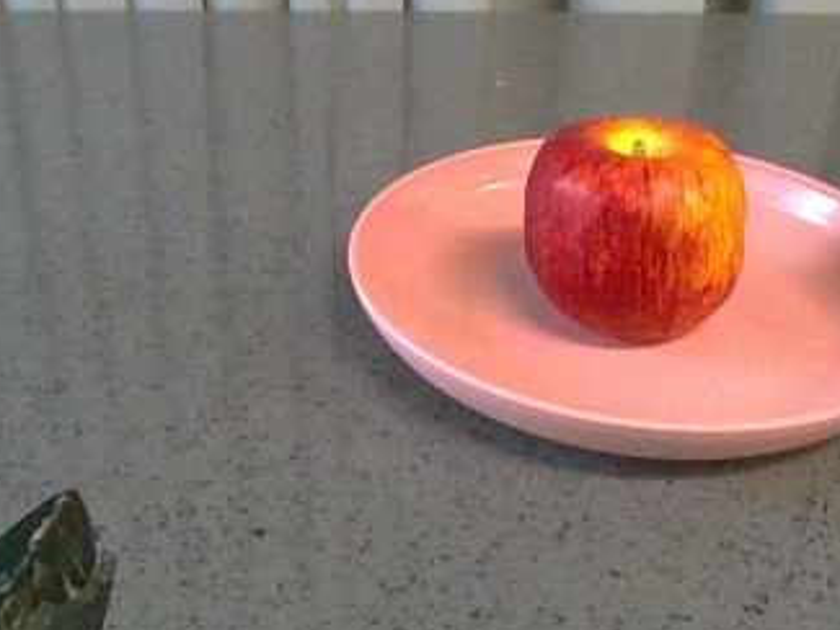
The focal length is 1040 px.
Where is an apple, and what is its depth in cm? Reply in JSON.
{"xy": [634, 225], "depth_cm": 29.6}
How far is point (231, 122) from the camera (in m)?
0.524
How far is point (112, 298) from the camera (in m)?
0.367
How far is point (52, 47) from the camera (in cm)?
63.7
